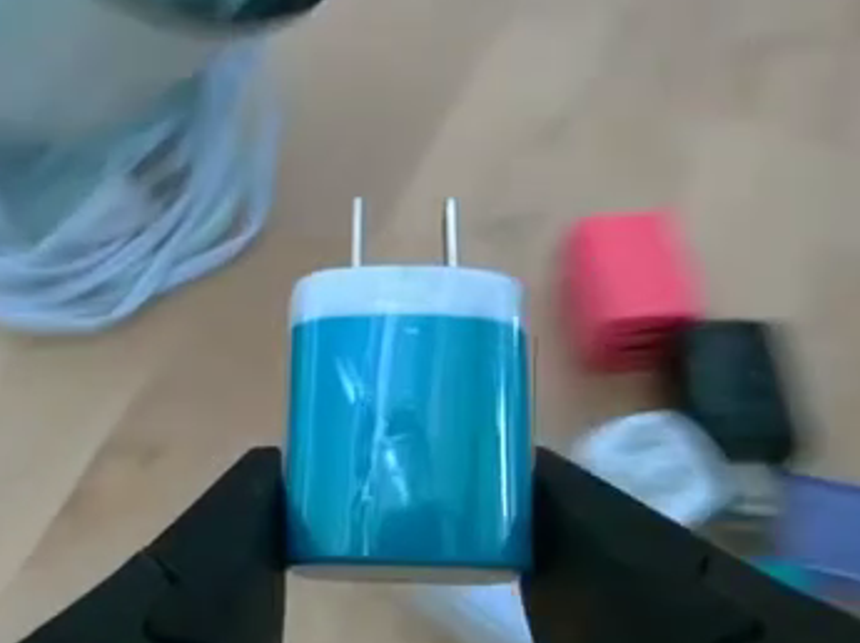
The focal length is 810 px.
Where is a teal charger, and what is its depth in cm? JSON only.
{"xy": [410, 412], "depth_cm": 9.0}
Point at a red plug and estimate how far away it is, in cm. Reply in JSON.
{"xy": [624, 290], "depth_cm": 23.7}
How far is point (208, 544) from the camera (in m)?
0.076
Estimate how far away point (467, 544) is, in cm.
8.7
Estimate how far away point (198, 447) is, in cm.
25.8
